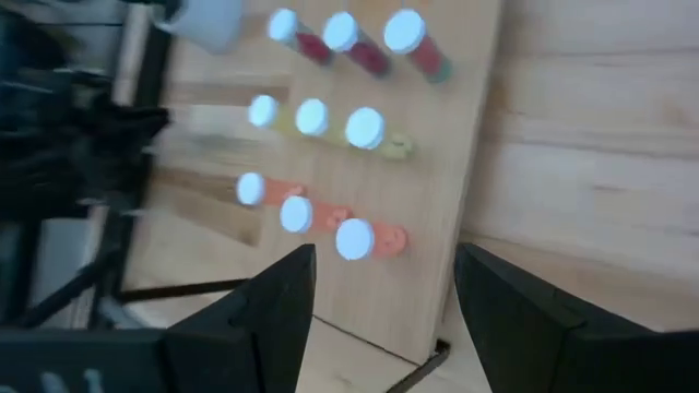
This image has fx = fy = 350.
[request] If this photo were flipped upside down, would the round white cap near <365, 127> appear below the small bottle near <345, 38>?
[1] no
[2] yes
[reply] 1
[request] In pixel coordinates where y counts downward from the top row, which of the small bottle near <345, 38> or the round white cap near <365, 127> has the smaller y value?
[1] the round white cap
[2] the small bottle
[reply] 2
